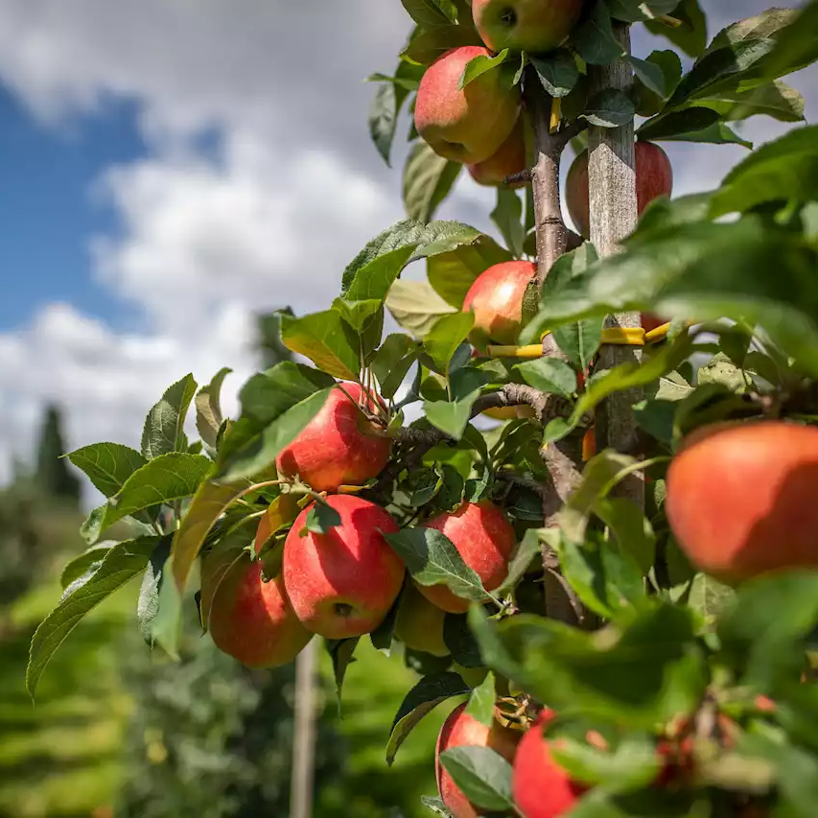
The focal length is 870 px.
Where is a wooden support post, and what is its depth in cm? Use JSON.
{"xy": [606, 241], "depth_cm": 47.8}
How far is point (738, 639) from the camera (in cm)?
30.7
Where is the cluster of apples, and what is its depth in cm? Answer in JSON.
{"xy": [343, 552], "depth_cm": 48.2}
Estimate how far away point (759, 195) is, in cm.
34.2
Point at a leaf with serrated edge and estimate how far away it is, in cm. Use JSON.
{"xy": [84, 603], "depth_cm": 49.8}
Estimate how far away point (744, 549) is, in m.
0.335
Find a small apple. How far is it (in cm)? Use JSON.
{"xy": [760, 499], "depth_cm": 32.7}
